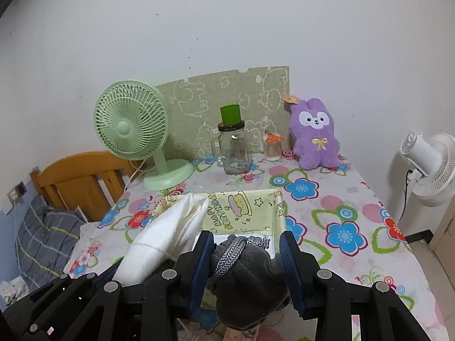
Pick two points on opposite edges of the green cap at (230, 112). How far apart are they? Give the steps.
True size ≈ 5.5 cm
Edge pixels: (229, 104), (232, 125)
Apparent size = sqrt((232 - 229)^2 + (125 - 104)^2) = 21 px
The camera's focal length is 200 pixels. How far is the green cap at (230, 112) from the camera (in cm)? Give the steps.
Depth = focal length * true size / apparent size = 200 * 5.5 / 21 = 52.4 cm
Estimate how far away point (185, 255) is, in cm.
9.4
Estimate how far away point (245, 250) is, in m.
0.11
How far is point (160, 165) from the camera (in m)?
0.57
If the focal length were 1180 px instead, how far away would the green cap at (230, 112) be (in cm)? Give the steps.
Depth = focal length * true size / apparent size = 1180 * 5.5 / 21 = 309.0 cm
